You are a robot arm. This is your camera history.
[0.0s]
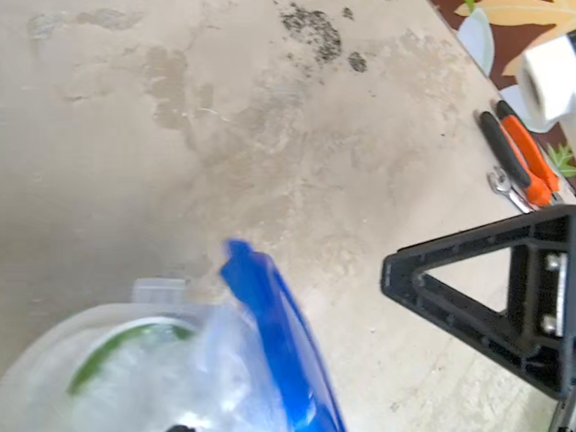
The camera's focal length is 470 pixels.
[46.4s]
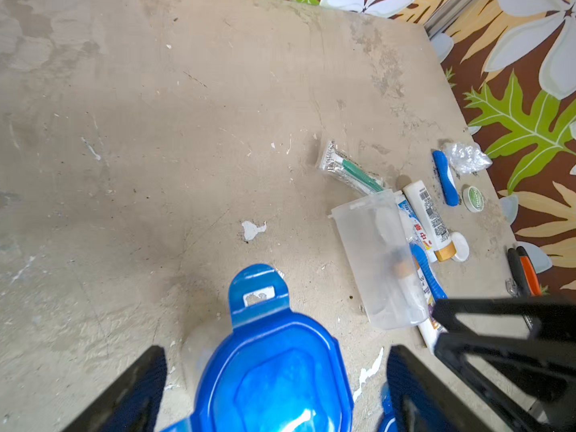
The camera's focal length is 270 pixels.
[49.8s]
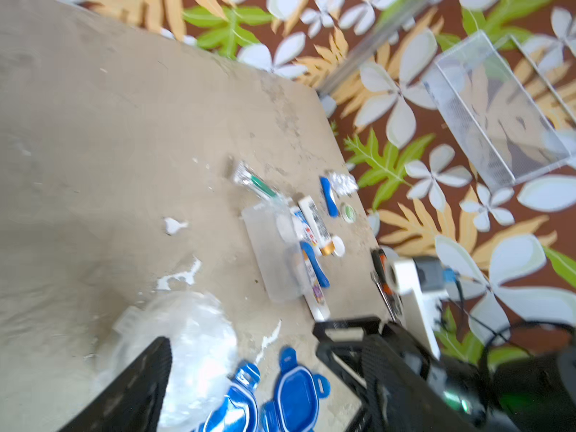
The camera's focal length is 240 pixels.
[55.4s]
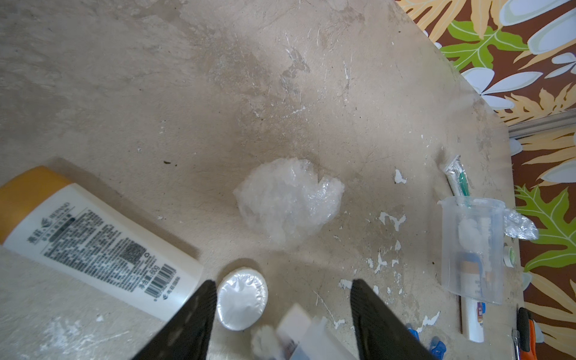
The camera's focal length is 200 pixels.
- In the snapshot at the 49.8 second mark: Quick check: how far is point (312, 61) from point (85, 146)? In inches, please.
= 24.2
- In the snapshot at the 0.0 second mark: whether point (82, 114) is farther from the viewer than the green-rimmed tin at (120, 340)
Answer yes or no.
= yes
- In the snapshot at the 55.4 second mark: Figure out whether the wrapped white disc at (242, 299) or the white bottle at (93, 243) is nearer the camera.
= white bottle
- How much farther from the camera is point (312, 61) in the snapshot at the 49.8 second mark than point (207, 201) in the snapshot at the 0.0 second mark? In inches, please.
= 14.1
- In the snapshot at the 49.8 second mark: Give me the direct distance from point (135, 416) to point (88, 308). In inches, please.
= 9.1
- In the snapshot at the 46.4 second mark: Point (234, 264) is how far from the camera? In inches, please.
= 11.4
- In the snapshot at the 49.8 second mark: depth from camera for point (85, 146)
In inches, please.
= 11.0
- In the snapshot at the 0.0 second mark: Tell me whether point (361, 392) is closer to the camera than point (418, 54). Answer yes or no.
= yes
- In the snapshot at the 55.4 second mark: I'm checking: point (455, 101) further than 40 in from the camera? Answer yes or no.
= no
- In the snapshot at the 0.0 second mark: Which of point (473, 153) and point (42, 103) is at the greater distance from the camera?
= point (473, 153)
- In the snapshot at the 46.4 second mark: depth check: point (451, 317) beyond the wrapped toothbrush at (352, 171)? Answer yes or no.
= no
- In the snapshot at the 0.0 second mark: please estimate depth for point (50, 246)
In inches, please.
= 11.6
